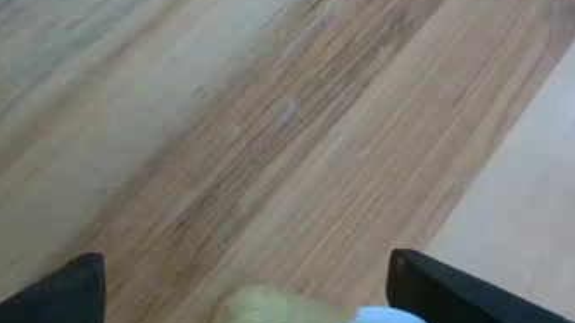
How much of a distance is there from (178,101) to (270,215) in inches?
1.41

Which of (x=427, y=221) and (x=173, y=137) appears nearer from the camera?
(x=173, y=137)

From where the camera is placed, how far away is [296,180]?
14.4 centimetres

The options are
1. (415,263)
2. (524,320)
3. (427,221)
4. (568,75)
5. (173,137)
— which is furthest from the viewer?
(568,75)

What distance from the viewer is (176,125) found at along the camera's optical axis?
0.129 metres

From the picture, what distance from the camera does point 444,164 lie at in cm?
16.9

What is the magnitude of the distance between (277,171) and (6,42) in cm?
7.0

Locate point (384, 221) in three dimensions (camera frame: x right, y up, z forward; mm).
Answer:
(25, -16, 157)

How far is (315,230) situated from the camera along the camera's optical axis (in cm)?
14.5

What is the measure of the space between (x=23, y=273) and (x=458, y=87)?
131 millimetres

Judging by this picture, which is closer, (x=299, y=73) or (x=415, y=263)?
(x=415, y=263)

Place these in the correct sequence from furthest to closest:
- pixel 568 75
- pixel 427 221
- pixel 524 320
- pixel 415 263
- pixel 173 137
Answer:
pixel 568 75 > pixel 427 221 > pixel 173 137 > pixel 415 263 > pixel 524 320

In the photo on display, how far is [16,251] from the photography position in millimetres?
109

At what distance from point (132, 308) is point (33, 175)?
36 mm

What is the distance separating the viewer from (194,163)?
0.131 metres

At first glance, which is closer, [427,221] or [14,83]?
[14,83]

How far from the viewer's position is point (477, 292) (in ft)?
0.293

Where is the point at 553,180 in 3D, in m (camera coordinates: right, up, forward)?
(0.082, -0.006, 0.191)

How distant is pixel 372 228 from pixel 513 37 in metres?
0.081

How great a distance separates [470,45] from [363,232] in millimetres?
68

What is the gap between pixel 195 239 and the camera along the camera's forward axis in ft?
0.423

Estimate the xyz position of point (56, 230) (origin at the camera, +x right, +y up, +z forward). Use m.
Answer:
(-0.049, -0.015, 0.113)

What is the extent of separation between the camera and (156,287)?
0.404 feet
